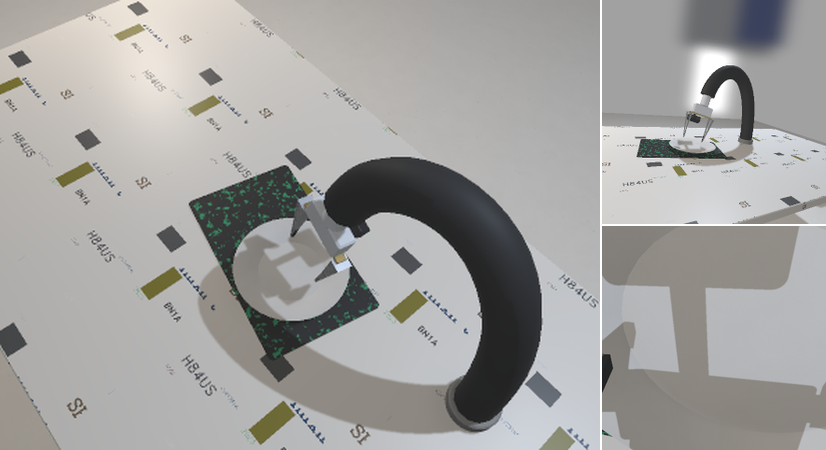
Query: Along the viewing direction, how far away is the plate near column 730, row 327?
Result: The camera is 142mm from the plate near column 730, row 327.
Query: What is the depth value of the point at column 773, row 406?
Result: The camera is 168mm from the point at column 773, row 406.
Query: From this vantage point, how far off is the point at column 792, row 347?
Result: The point at column 792, row 347 sits about 140mm away.
Query: how far away is the point at column 631, row 437 from the camera in this shot
Result: 199mm from the camera.
Query: How much distance lies between the plate near column 730, row 327 and the point at column 712, row 407, point to point?
Result: Approximately 59mm.
Query: Are the camera and the point at column 659, row 341 less than 100mm apart? Write 1 for yes and 0 for no.
Result: 0
Query: Please report the distance between the lens and the point at column 712, row 271.
Result: 126mm.
